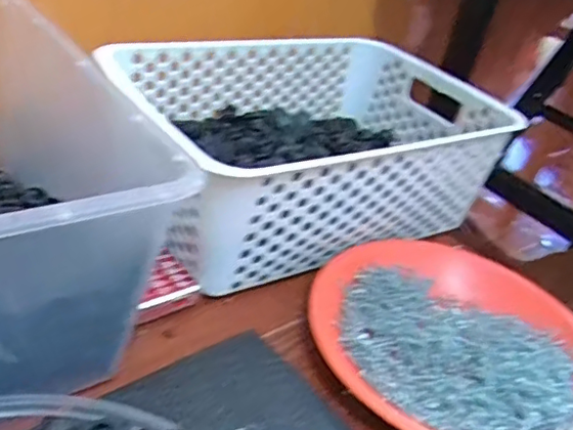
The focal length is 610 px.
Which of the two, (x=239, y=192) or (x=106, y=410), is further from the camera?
(x=239, y=192)

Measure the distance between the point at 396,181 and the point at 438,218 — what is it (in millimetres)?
97

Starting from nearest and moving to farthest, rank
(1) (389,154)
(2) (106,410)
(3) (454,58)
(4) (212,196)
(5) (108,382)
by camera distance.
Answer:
(2) (106,410)
(5) (108,382)
(4) (212,196)
(1) (389,154)
(3) (454,58)

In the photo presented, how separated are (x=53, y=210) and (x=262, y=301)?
8.66 inches

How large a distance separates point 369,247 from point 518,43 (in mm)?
523

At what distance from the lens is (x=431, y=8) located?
2.421 feet

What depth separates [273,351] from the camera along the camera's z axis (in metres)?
0.382

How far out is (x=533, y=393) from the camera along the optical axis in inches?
14.65

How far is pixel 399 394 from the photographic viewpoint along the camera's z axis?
1.208 ft

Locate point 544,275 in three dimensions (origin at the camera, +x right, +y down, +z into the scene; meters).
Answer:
(0.427, 0.101, 1.023)

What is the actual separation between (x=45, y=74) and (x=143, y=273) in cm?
17.9

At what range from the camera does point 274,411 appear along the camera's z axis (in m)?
0.344

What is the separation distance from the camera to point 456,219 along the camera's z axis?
1.764ft

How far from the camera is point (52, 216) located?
235 mm

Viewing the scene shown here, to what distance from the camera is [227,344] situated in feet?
1.247

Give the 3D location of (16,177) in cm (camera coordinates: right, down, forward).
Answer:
(-20.6, -2.9, 45.7)

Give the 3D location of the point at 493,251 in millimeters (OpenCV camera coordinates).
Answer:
(370, 65, 1101)

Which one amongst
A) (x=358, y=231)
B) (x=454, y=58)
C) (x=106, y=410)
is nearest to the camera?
(x=106, y=410)

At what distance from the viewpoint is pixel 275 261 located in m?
0.424

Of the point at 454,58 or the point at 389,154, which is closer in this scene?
the point at 389,154

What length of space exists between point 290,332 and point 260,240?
0.065 meters

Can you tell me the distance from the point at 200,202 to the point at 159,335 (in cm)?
8.9

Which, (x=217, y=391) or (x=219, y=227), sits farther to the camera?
(x=219, y=227)
